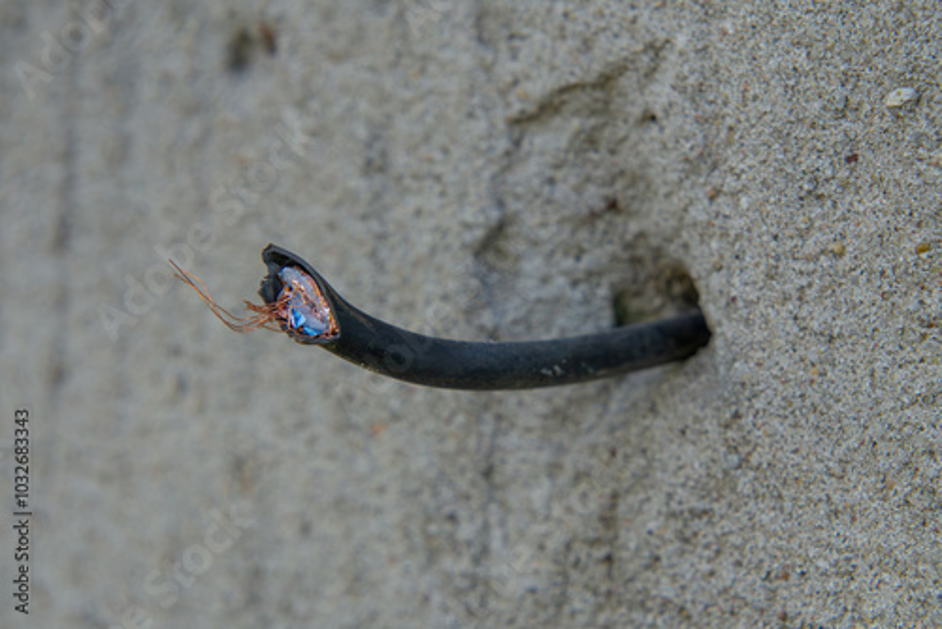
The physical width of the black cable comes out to 0.9 cm.
